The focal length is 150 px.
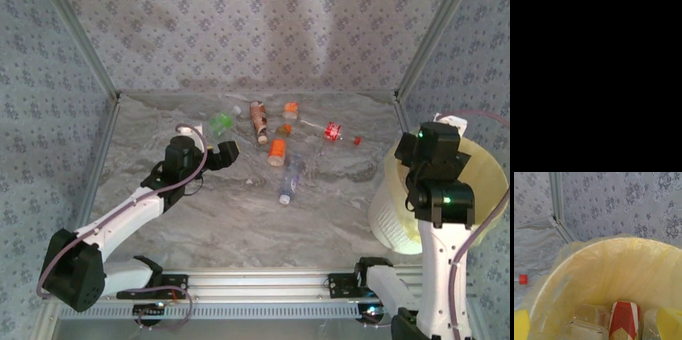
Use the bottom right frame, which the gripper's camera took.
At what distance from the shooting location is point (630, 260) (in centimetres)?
25.7

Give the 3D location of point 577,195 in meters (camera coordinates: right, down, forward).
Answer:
(-0.072, -0.210, 0.522)

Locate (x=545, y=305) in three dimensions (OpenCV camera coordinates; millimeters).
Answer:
(-60, 57, 172)

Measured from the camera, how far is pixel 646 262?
0.26 meters

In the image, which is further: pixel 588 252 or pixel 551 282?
pixel 588 252

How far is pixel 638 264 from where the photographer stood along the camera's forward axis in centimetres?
26.5

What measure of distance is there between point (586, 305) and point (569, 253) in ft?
0.46

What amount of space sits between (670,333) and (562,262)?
0.454 ft

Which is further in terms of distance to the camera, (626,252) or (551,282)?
(626,252)

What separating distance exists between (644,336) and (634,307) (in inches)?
2.26

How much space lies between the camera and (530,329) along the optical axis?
0.14 meters

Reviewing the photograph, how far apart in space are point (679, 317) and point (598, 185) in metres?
0.40

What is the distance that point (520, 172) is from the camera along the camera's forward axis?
1.656 feet

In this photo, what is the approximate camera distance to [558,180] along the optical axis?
0.57m

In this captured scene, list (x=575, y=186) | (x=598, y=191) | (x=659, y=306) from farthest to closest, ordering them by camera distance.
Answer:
(x=575, y=186) > (x=598, y=191) > (x=659, y=306)

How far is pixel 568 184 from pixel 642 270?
429mm

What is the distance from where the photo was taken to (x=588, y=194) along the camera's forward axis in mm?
462

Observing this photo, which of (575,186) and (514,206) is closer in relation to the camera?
(575,186)

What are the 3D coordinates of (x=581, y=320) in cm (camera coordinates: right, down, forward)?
(-3.3, 12.4, 29.0)

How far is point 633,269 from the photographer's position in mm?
275

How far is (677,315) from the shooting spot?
78 mm

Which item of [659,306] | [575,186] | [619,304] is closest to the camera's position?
[659,306]

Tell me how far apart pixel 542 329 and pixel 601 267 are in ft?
0.41
